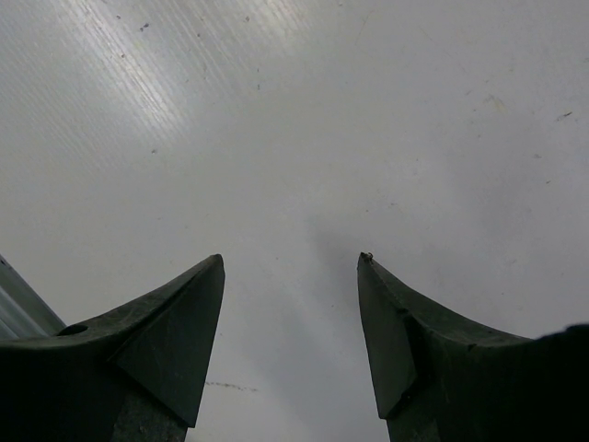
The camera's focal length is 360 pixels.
1. Camera-to-pixel (508, 285) range in m?
Approximately 0.258 m.
2. Would pixel (185, 354) be farther from the viewpoint than pixel (363, 124)? Answer yes or no.
No.
3. So how far away from us is pixel (135, 207) in this picture in m?
Its depth is about 0.246 m.
